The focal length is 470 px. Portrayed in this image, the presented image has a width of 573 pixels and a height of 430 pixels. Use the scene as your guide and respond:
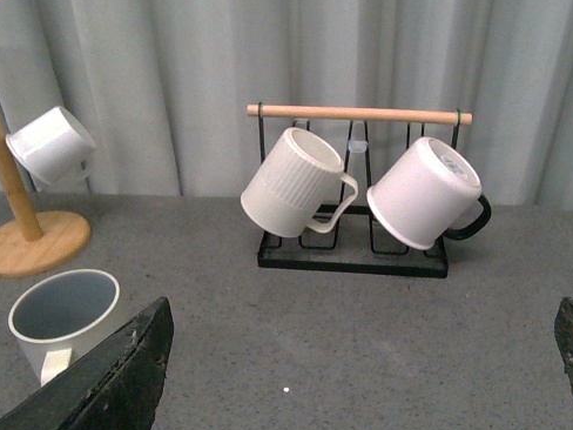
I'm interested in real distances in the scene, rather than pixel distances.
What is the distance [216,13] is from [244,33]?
1.61 inches

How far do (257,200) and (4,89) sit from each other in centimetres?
39.4

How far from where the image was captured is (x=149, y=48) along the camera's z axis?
607 millimetres

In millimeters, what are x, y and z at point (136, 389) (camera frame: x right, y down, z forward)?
(-26, 31, 85)

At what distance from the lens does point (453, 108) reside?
61.6 centimetres

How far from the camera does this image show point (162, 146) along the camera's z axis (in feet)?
2.240

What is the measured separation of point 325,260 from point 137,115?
0.326 m

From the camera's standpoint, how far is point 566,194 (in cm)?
67.9

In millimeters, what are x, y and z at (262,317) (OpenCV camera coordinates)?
(-25, 108, 496)

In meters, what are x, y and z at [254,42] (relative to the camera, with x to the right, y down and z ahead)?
(-0.040, -0.216, 0.585)

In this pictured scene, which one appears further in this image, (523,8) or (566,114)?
(566,114)

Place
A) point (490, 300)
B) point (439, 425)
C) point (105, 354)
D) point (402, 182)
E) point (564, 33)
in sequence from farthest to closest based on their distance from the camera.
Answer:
point (564, 33)
point (490, 300)
point (402, 182)
point (439, 425)
point (105, 354)

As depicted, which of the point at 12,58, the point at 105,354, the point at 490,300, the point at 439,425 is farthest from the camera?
the point at 12,58

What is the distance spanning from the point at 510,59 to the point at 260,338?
471mm

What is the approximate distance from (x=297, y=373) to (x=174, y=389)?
111mm

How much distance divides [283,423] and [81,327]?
0.199 meters

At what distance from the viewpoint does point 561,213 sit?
0.653 m

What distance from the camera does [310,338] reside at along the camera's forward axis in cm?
46.7

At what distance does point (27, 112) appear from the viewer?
0.652 m

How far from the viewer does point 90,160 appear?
0.705 m

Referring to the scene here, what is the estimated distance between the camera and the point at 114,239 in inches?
24.89

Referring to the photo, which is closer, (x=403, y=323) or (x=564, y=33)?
(x=403, y=323)

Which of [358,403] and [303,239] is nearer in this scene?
[358,403]
